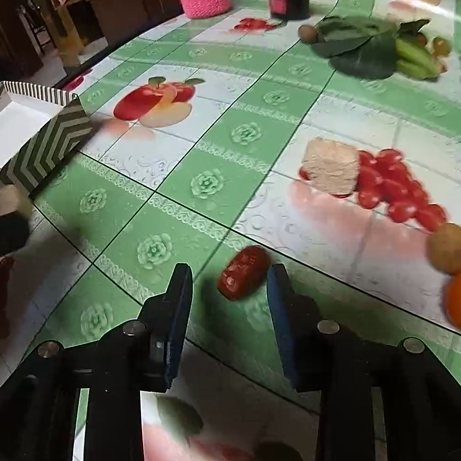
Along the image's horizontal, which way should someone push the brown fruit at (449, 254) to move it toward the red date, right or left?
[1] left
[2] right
1
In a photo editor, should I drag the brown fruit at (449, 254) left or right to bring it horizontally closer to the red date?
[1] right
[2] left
2
